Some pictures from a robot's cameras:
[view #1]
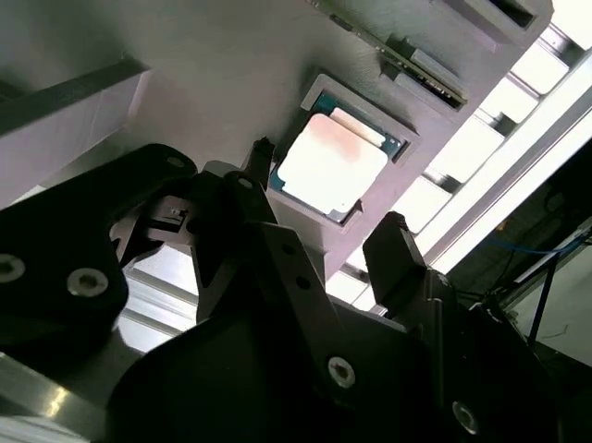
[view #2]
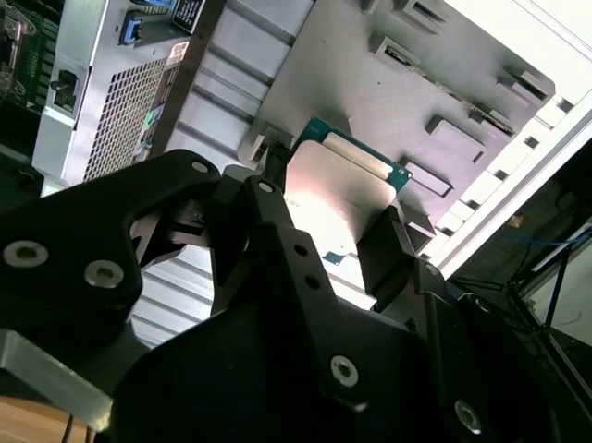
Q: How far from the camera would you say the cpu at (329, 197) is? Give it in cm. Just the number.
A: 14.6
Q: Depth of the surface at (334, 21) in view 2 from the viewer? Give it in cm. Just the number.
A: 29.6
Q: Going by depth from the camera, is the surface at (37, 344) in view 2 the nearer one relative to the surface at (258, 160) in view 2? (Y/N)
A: Y.
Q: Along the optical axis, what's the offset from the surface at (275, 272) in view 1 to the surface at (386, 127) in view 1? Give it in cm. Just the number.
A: 8.8
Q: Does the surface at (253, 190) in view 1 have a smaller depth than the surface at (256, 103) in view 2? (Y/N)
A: Y.
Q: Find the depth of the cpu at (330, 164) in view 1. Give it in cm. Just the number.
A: 17.5
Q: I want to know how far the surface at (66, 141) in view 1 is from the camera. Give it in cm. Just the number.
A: 12.7
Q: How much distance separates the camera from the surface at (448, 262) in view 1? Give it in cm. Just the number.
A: 22.8
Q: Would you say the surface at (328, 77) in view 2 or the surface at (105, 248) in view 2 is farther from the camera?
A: surface at (328, 77) in view 2
